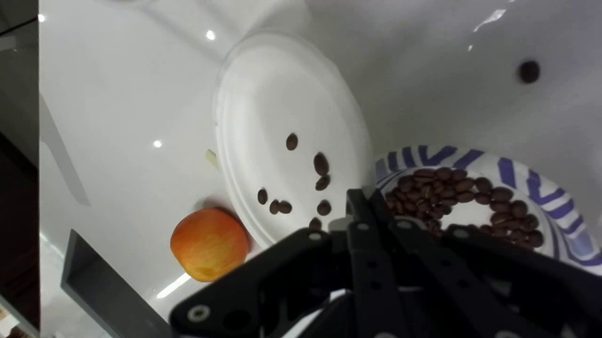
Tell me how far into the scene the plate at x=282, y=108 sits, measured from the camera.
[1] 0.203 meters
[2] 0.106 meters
1

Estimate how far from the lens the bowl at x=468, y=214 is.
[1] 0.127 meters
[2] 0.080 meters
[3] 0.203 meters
3

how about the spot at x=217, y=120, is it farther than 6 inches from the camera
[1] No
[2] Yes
2

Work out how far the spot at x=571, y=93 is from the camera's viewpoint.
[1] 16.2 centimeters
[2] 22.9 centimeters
1

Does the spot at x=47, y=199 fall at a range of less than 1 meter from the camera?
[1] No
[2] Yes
2

